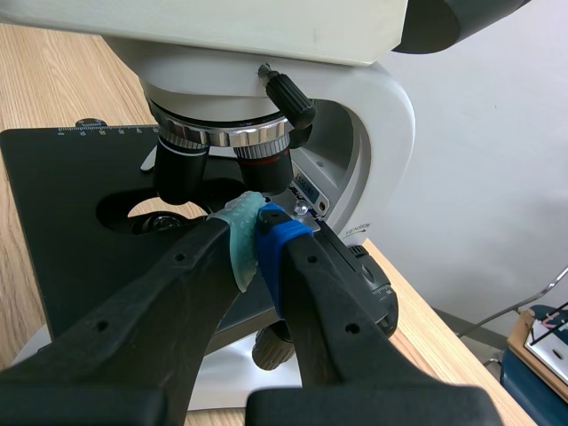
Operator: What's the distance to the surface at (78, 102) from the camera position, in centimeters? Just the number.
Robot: 51.5
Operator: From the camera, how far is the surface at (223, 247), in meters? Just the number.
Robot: 0.105
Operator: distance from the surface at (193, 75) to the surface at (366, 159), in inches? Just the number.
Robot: 4.2
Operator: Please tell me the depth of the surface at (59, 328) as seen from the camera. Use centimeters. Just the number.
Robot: 11.4
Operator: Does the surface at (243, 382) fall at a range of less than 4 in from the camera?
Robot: no
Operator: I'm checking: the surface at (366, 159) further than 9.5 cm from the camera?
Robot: yes
